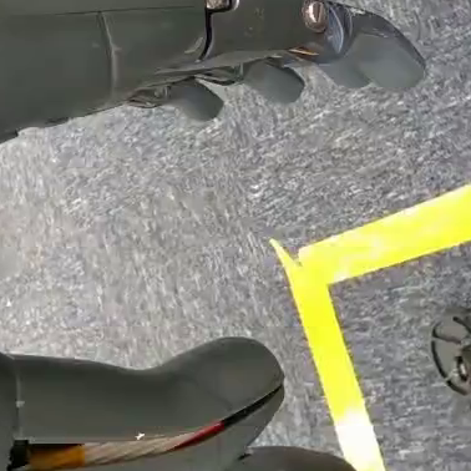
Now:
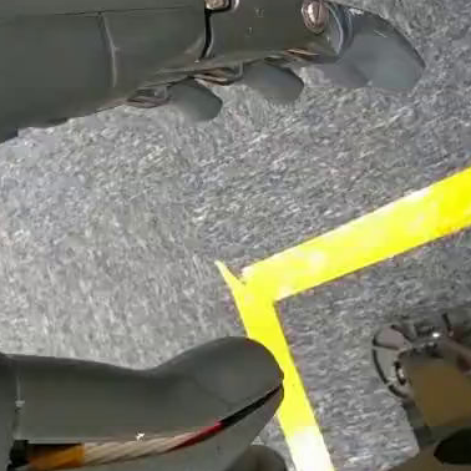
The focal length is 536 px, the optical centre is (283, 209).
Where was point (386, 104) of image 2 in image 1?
[461, 81]
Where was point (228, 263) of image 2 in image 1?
[284, 242]
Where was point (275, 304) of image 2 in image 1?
[330, 287]
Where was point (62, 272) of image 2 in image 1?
[117, 242]
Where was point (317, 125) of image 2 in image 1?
[384, 102]
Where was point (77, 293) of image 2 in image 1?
[131, 264]
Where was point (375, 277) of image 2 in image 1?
[438, 265]
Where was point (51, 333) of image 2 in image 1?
[105, 302]
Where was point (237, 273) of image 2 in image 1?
[292, 253]
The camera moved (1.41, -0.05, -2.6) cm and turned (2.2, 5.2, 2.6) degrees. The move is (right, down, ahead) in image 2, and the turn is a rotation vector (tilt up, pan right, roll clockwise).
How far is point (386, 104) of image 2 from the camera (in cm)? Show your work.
Same point in image 1: (461, 81)
Lens distortion: small
Corrected for the turn = (461, 81) rotated by (-2.2, -5.2, -2.6) degrees = (402, 99)
Parallax in x = 402 - 386 = 16 px
Pixels from centre = 402 - 283 = 119 px
Depth = (focal length · move right - pixels from centre · move ahead) / parallax = (536 · 1.41 - 119 · (-2.6)) / 16 = (755.76 - (-309.4)) / 16 = 1065.16 / 16 = 66.6 cm
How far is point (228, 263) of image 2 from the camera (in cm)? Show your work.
Same point in image 1: (284, 242)
Lens distortion: small
Corrected for the turn = (284, 242) rotated by (-2.2, -5.2, -2.6) degrees = (237, 264)
Parallax in x = 237 - 228 = 9 px, too small to triangulate
Estimated depth ≈ 79.2 cm
